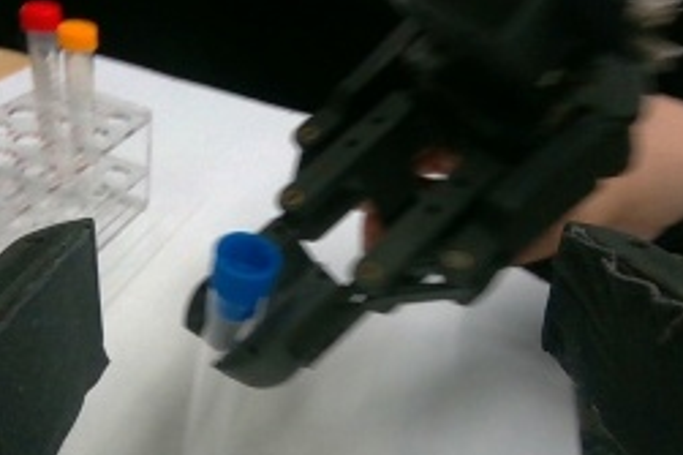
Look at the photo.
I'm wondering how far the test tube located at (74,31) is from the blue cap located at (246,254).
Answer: roughly 9.2 inches
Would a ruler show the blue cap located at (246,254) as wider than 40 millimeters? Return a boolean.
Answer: false
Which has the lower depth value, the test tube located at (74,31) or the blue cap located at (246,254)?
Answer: The blue cap is in front.
